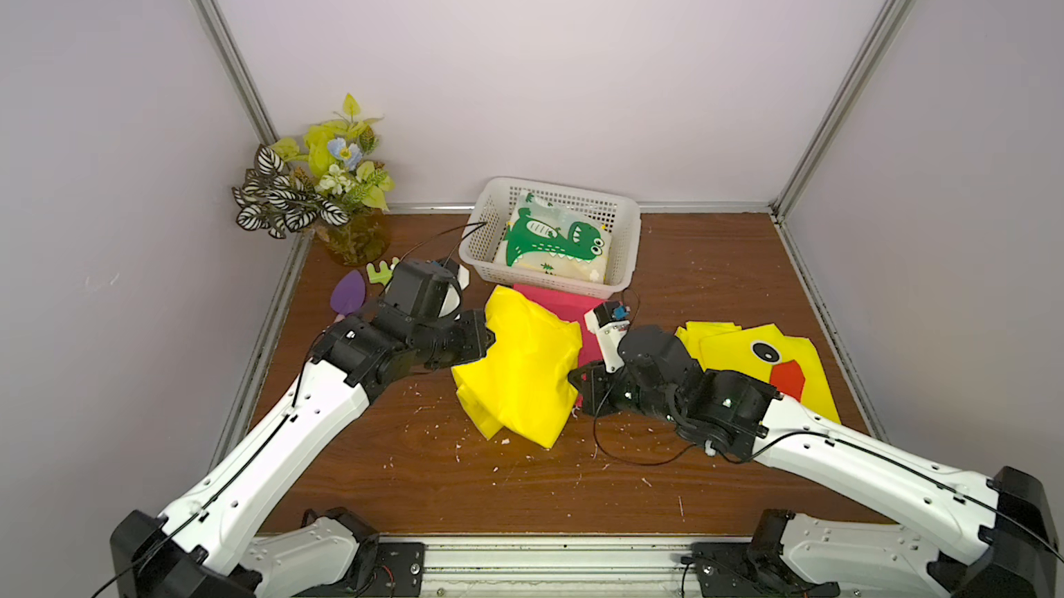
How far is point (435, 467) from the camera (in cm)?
85.0
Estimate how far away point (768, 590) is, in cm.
70.6
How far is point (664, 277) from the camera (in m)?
1.099
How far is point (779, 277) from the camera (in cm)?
111.4
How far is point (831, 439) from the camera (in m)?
0.476
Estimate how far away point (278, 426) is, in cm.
45.2
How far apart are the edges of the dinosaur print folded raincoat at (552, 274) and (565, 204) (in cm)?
18.0
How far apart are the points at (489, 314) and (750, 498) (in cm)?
53.5
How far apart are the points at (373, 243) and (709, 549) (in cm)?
87.5
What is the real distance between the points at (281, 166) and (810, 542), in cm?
101.2
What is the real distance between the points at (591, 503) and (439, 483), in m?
0.251
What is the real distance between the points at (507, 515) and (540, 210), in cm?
61.6
